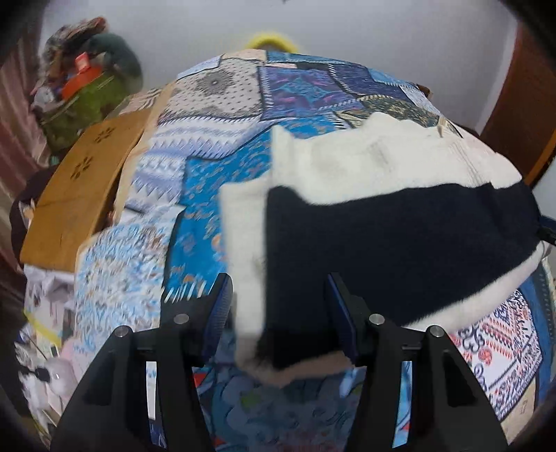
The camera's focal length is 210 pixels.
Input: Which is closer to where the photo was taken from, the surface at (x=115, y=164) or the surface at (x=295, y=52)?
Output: The surface at (x=115, y=164), by the look of it.
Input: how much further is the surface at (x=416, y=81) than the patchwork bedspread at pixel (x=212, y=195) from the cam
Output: The surface at (x=416, y=81) is farther by 32.1 in.
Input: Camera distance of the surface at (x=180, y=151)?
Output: Close to 12.7 in.
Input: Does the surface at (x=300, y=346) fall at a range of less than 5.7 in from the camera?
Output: Yes.
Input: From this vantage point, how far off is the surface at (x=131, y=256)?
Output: Somewhere near 7.3 in.
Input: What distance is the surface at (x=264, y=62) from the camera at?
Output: 18.5 in from the camera.
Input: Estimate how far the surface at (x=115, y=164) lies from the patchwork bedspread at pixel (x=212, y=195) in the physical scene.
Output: roughly 10.8 in
